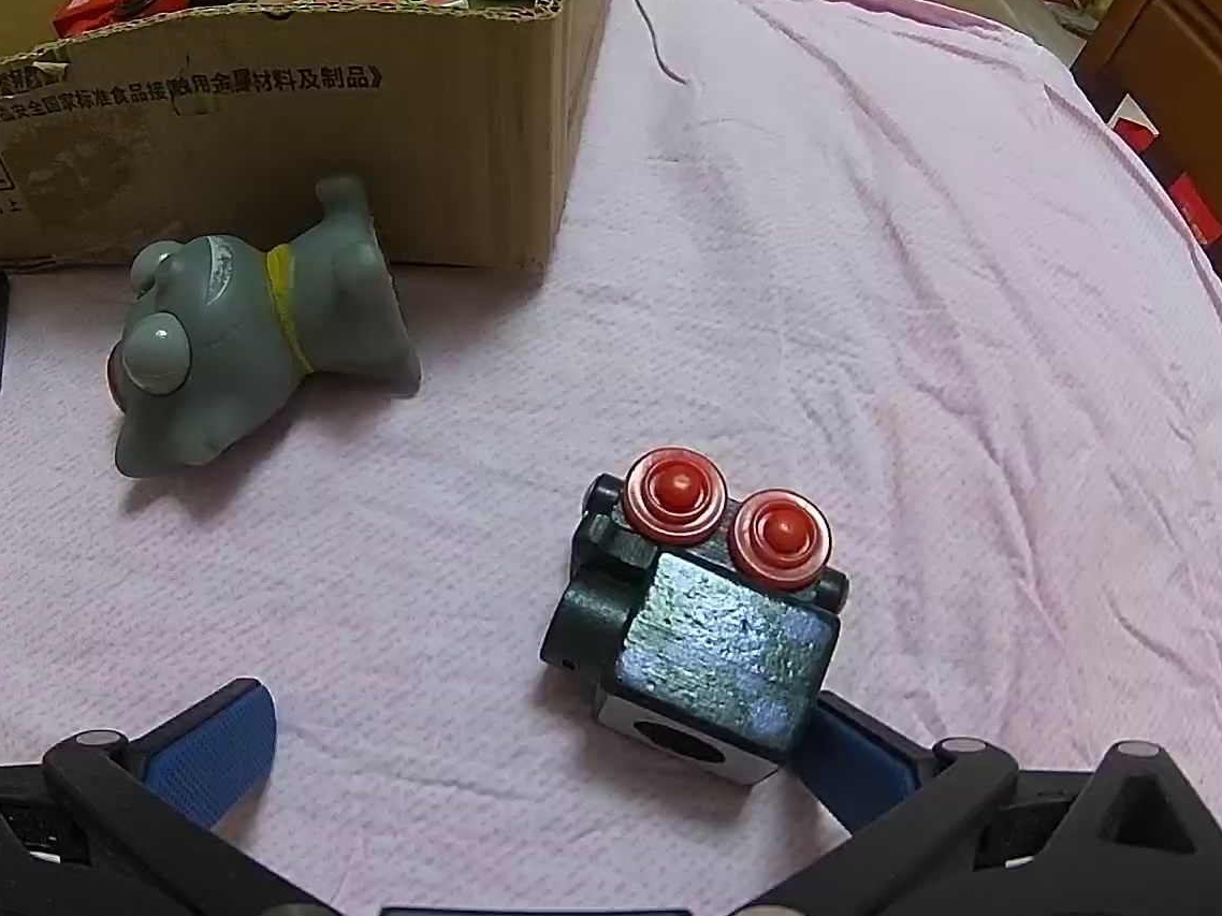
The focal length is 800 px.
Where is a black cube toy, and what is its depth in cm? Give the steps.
Location: (697, 613)
Edge pixels: (571, 557), (827, 664)
Size in the image = √((827 - 571)² + (664 - 557)²) = 277 px
True size ≈ 5.0 cm
Distance = focal length × true size / size in the image = 800 × 5.0 / 277 = 14.4 cm
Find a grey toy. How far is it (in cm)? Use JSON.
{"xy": [226, 326], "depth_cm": 15.4}
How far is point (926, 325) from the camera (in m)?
0.199
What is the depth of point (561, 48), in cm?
15.1
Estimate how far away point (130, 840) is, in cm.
6.6
